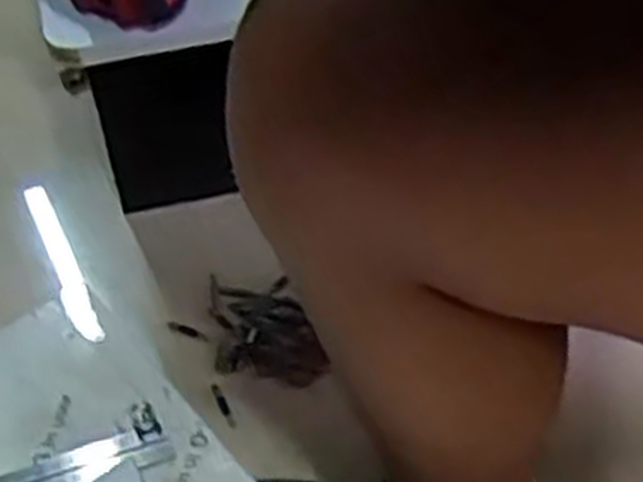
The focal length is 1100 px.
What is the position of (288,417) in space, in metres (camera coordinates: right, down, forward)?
(-0.026, 0.143, 0.888)

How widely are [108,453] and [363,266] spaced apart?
10.76 inches

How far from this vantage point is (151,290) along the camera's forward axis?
0.971 meters

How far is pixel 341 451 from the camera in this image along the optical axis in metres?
0.857

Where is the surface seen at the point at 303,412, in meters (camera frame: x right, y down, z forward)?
(-0.015, 0.139, 0.894)

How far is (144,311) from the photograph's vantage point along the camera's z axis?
36.99 inches

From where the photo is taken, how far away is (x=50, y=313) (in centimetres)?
68.0

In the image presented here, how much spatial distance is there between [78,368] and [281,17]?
336 mm

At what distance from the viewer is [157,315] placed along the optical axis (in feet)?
3.081

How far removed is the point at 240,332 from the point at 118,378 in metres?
0.267

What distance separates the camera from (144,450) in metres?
0.628

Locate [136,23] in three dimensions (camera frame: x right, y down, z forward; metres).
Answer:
(-0.130, -0.153, 0.789)

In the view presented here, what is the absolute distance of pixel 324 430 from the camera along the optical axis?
0.877 m

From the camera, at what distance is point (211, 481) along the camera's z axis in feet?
2.053

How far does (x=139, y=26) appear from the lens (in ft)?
2.592
